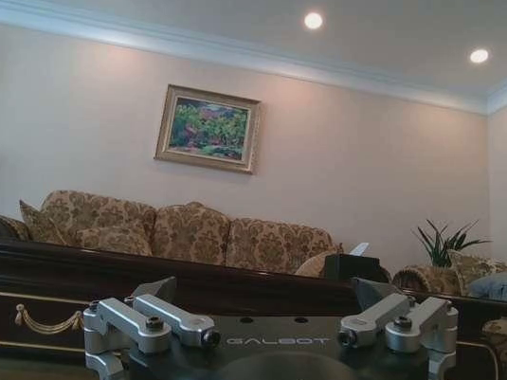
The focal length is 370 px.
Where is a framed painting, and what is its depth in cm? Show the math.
Position in the image: (209, 128)
Edge pixels: (161, 121), (257, 136)
Size in pixels = sqrt((257 - 161)^2 + (136 - 121)^2) = 97 px
True size ≈ 82.3 cm
Distance = focal length * true size / size in pixels = 370 * 82.3 / 97 = 313.9 cm
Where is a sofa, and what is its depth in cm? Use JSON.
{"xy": [185, 235], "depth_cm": 264.2}
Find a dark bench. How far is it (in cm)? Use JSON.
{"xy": [62, 274], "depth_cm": 74.8}
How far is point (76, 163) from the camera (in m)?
2.94
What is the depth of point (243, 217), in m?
3.06
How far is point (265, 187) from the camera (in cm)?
313.7
